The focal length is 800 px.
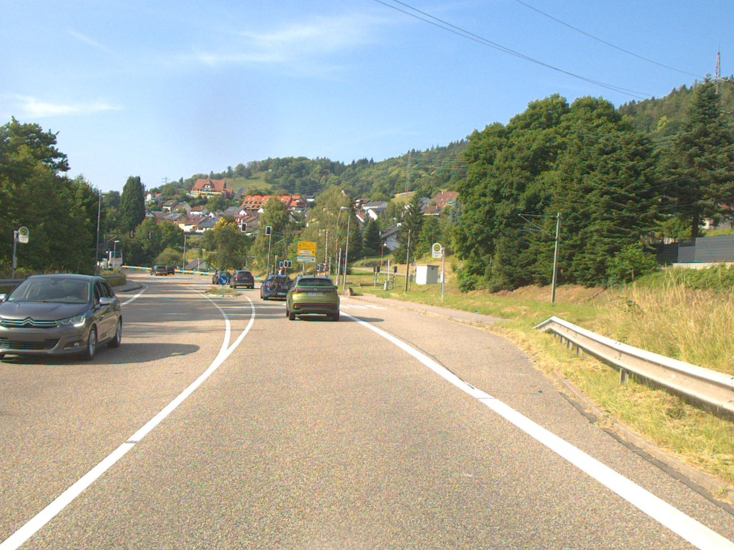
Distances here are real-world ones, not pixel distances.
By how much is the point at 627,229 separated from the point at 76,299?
186ft

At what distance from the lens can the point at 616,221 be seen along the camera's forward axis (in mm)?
65791

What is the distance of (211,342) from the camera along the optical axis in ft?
59.7

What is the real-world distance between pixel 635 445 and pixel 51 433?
5.59 metres

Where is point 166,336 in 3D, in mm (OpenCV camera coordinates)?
(-4923, 1439, 19617)

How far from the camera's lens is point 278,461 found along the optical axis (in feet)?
22.1

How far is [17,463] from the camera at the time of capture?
21.4 ft

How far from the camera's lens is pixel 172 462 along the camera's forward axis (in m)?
6.66

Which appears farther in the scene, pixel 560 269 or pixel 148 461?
pixel 560 269

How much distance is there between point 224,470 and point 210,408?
2909 mm

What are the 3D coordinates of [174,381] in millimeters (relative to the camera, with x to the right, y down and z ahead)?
(-2785, 1472, 11543)

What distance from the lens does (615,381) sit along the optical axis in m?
10.8

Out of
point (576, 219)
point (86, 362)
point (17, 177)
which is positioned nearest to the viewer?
point (86, 362)

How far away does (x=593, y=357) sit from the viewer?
45.4 feet

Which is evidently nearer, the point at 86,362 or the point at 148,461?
the point at 148,461

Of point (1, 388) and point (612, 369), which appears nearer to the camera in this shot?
point (1, 388)

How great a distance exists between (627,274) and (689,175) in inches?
437

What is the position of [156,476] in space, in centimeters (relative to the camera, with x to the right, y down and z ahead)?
(-162, 147, 613)

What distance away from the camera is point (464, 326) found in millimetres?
25847

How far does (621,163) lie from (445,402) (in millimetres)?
60600

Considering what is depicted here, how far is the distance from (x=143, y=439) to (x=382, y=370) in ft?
20.1

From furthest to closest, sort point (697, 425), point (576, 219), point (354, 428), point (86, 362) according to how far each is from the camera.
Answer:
point (576, 219) > point (86, 362) > point (354, 428) > point (697, 425)

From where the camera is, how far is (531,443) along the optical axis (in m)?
7.60
